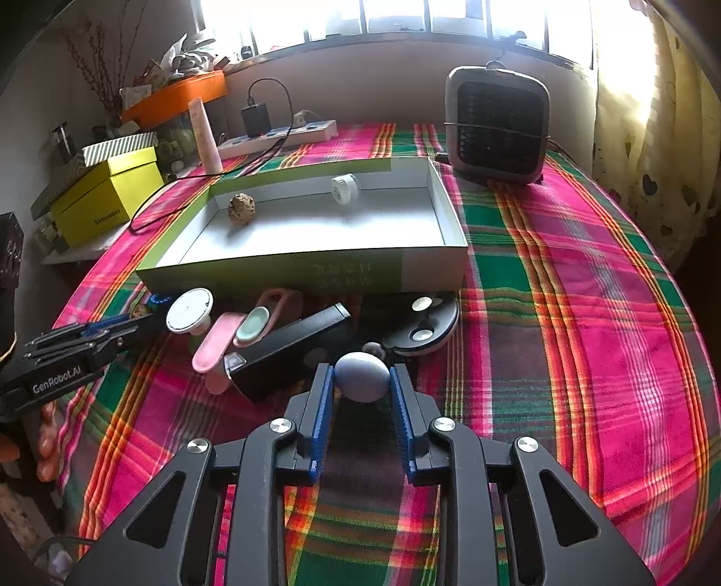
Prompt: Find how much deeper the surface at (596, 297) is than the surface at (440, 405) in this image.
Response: 1.0 inches

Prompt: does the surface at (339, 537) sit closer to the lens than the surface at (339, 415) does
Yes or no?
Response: Yes

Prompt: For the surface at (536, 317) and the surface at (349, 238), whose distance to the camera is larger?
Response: The surface at (349, 238)

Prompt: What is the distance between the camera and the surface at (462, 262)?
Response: 5.7 inches

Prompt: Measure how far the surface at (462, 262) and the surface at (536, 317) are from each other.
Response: 2.5 inches

